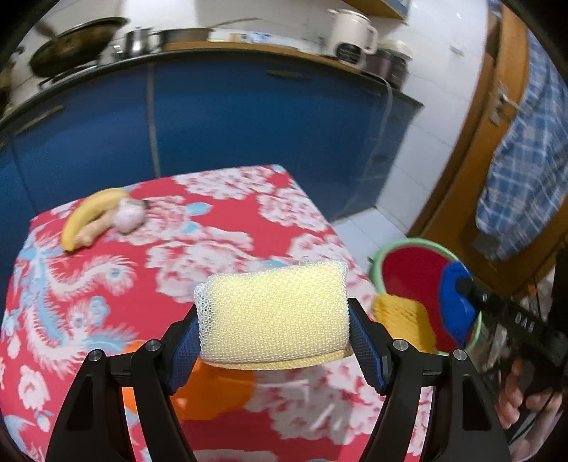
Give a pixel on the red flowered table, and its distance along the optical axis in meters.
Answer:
(212, 227), 0.288 meters

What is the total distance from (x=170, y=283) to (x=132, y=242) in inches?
3.70

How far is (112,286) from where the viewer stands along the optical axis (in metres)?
0.20

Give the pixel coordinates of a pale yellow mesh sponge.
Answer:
[271, 313]

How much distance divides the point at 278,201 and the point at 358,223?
1.00m

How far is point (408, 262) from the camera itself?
391 millimetres

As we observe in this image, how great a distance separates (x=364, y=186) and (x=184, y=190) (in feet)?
3.33

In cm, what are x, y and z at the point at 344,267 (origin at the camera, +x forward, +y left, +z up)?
(11.3, -3.4, -1.3)

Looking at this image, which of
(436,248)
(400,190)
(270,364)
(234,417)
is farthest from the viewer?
(400,190)

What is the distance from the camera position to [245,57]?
1.253 feet

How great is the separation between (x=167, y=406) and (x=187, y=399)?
106mm

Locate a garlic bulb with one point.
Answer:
(128, 214)

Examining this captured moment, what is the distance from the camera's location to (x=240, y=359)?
93 mm

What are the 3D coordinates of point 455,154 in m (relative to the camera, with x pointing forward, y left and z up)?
(0.786, -0.900, 0.455)

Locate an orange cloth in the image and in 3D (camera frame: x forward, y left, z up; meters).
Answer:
(209, 390), at (0.129, 0.051, -0.108)

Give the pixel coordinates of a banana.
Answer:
[89, 216]

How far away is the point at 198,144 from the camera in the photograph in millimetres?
498

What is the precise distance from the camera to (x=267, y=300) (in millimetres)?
102

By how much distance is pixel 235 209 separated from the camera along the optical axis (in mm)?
321

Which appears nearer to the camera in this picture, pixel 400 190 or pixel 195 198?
pixel 195 198

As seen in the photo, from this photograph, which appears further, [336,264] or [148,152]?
[148,152]

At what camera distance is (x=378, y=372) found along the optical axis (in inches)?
2.50
